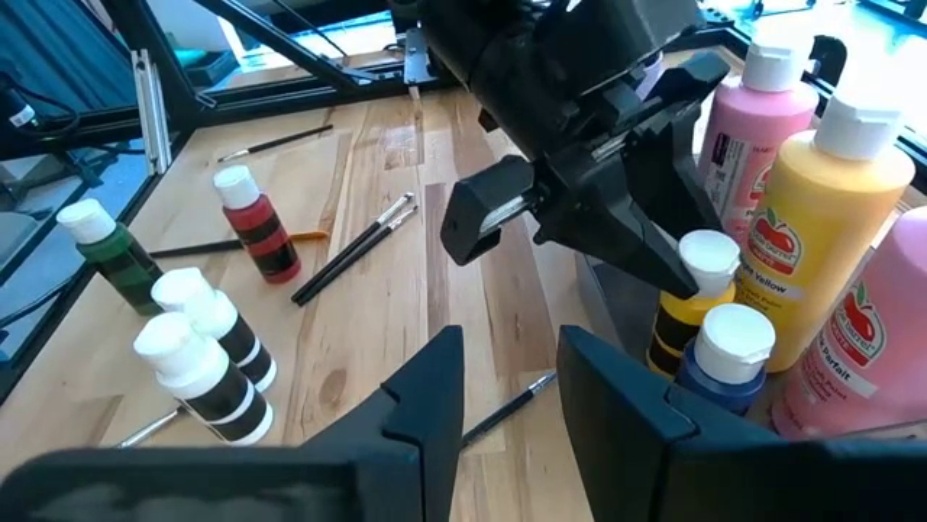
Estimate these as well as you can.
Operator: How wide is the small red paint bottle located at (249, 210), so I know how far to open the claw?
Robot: 3.3 cm
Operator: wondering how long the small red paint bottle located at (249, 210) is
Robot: 9.9 cm
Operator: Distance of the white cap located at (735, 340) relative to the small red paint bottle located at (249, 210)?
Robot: 31.7 cm
